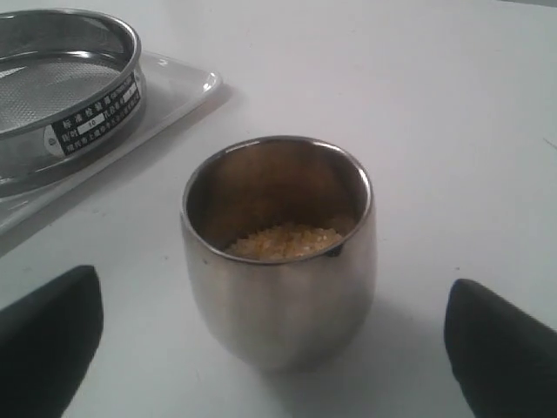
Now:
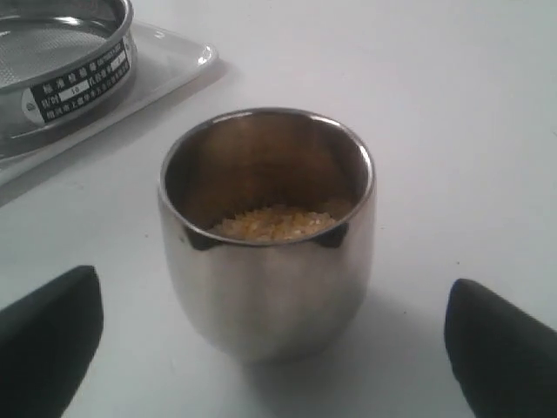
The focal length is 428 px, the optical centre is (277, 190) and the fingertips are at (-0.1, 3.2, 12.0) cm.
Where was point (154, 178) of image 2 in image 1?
[175, 205]
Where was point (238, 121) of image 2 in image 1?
[248, 149]
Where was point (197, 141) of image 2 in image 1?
[212, 170]
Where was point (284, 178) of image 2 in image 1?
[291, 199]
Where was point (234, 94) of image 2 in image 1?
[240, 117]
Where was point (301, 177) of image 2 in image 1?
[307, 197]
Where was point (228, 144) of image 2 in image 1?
[240, 170]
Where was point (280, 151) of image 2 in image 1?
[287, 174]
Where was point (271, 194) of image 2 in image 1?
[280, 213]
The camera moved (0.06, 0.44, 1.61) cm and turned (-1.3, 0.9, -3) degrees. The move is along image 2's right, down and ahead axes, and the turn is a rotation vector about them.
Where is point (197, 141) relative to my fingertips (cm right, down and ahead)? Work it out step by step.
Same point in image 1: (212, 170)
Lens distortion: small
With the camera's turn undone = (212, 170) rotated by (1.3, -0.9, 3) degrees = (206, 157)
Disparity in y = 157 - 141 = 16 px
Pixels from centre = 157 - 190 = -33 px
Depth = (focal length * move down - pixels from centre * move ahead) / disparity = (428 * 0.44 - (-33) * 1.61) / 16 = (188.32 - (-53.13)) / 16 = 241.45 / 16 = 15.1 cm
Right of the camera = (x - centre x) * depth / focal length = (197 - 277) * 15.1 / 428 = -2.8 cm
Down from the camera = (y - centre y) * depth / focal length = (141 - 190) * 15.1 / 428 = -1.7 cm
From the fingertips = (right, down, depth) - fingertips = (-2.8, -1.7, 15.1) - (-0.1, 3.2, 12.0) = (-2.7, -4.9, 3.1) cm
Between the fingers? no
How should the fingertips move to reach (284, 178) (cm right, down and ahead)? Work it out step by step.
Same point in image 1: (291, 199)
Lens distortion: small, but the shift is too small to rely on once the turn is undone
Estimated depth: about 17.5 cm
Right of the camera = (x - centre x) * depth / focal length = (284 - 277) * 17.5 / 428 = 0.3 cm
Down from the camera = (y - centre y) * depth / focal length = (178 - 190) * 17.5 / 428 = -0.5 cm
From the fingertips = (right, down, depth) - fingertips = (0.3, -0.5, 17.5) - (-0.1, 3.2, 12.0) = (0.4, -3.7, 5.5) cm
Between the fingers? no
